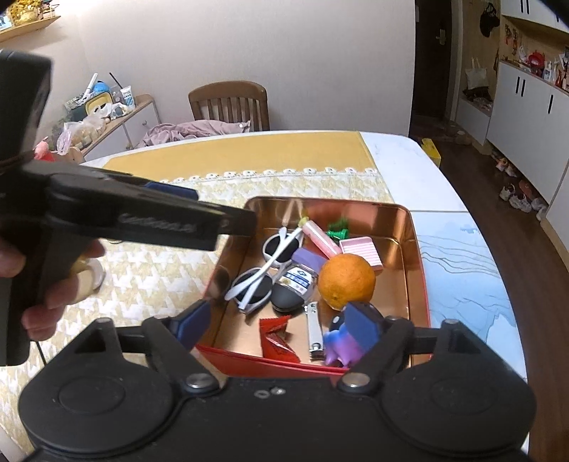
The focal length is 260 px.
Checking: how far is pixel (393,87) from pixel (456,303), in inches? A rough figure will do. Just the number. 46
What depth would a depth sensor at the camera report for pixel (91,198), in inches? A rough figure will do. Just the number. 3
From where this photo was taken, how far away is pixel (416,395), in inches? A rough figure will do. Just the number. 2
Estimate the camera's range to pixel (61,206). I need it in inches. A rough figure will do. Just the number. 3
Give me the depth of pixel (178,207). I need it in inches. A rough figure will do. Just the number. 4
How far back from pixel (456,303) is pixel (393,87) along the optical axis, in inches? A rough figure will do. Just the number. 30
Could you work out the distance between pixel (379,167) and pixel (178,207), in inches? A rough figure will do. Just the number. 16
